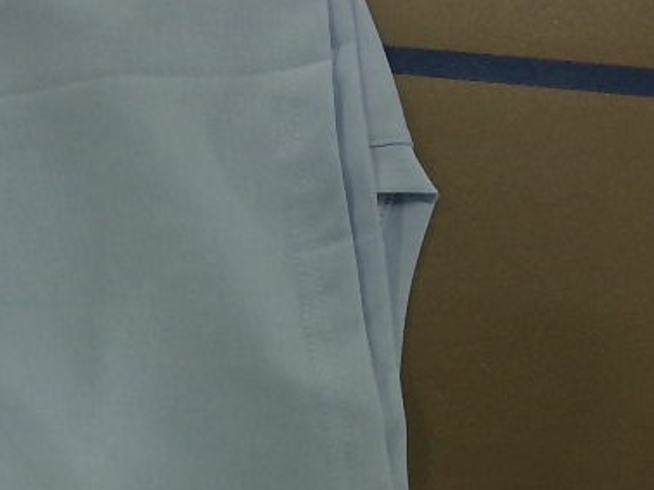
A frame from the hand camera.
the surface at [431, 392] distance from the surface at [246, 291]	70 mm.
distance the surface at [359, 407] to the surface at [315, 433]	16 mm.
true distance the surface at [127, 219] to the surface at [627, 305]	168 mm.
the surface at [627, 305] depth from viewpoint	270 mm.
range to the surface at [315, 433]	257 mm.
